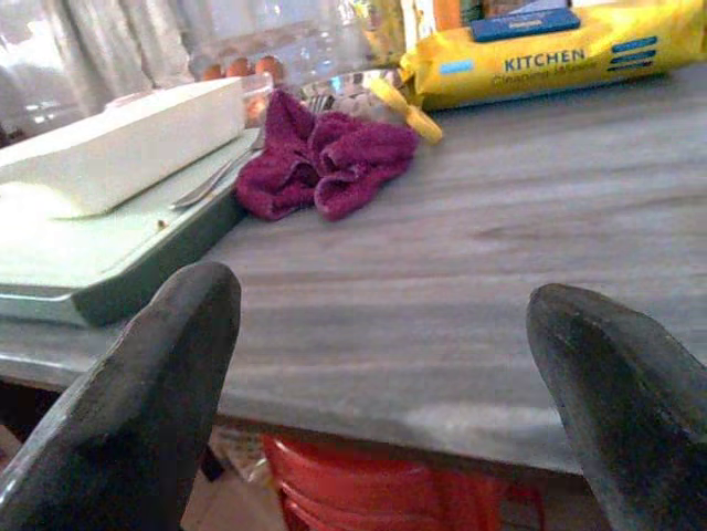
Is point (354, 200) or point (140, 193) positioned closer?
point (354, 200)

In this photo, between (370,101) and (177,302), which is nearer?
(177,302)

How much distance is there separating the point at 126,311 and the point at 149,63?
2.515 feet

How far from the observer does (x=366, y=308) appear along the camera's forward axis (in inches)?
7.63

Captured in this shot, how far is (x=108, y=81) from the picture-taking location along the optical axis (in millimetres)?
858

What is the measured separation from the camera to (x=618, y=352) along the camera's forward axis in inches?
2.68

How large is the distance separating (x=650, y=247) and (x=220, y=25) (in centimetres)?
76.3

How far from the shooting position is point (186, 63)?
790 mm

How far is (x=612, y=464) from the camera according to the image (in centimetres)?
7.1

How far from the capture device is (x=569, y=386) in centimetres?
8.3

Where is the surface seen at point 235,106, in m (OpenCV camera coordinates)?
(-0.113, -0.143, 0.403)

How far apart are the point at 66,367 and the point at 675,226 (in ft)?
0.925

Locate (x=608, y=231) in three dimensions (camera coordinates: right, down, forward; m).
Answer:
(0.113, -0.015, 0.203)

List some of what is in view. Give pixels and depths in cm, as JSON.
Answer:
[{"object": "fork", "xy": [215, 179], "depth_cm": 31.4}]

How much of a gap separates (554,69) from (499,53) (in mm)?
45

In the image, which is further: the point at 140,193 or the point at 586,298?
the point at 140,193

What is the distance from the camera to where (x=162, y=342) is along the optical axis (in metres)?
0.067

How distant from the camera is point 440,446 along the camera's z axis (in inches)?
5.56
